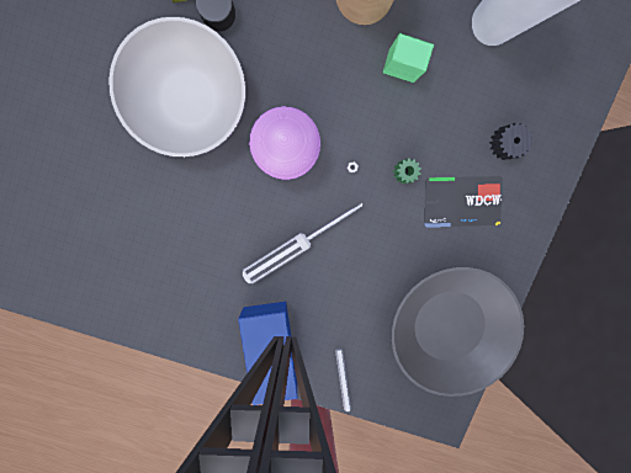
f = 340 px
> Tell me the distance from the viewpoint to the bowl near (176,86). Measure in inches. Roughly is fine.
13 in.
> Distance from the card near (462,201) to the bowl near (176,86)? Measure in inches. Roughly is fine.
13 in.
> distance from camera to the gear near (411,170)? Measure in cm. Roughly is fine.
36 cm.
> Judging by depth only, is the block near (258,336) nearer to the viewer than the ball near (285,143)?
No.
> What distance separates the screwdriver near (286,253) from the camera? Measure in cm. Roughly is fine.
35 cm.
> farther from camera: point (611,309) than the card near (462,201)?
Yes.
